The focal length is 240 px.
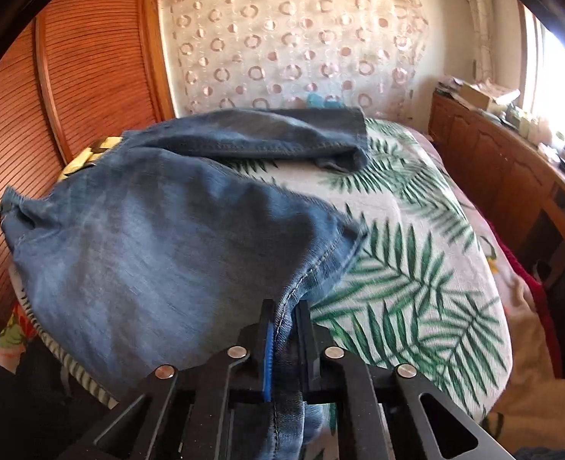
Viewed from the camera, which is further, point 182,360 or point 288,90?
point 288,90

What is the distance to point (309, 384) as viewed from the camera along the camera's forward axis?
0.060 metres

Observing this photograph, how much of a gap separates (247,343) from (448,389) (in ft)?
0.453

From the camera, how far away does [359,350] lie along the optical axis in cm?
13.4

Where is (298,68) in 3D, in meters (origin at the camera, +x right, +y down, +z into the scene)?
(0.122, -1.292, 1.568)

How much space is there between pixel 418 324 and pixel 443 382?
4.8 centimetres

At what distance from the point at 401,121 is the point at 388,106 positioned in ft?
0.553

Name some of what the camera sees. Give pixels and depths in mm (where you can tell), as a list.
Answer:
- wooden cabinet (515, 170)
- leaf-print cushion (420, 273)
- pants (164, 246): 170 mm

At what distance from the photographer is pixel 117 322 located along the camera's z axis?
0.124m

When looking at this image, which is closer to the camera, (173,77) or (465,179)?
(465,179)

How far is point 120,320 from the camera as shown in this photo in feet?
0.411

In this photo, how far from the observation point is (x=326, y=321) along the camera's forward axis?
0.146 m

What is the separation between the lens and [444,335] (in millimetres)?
127

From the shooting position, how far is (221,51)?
4.957 feet

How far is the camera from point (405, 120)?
1641mm

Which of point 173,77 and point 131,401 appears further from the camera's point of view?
point 173,77

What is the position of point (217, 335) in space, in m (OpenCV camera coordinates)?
(-0.039, 0.063, 0.127)

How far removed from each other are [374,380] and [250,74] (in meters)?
2.092
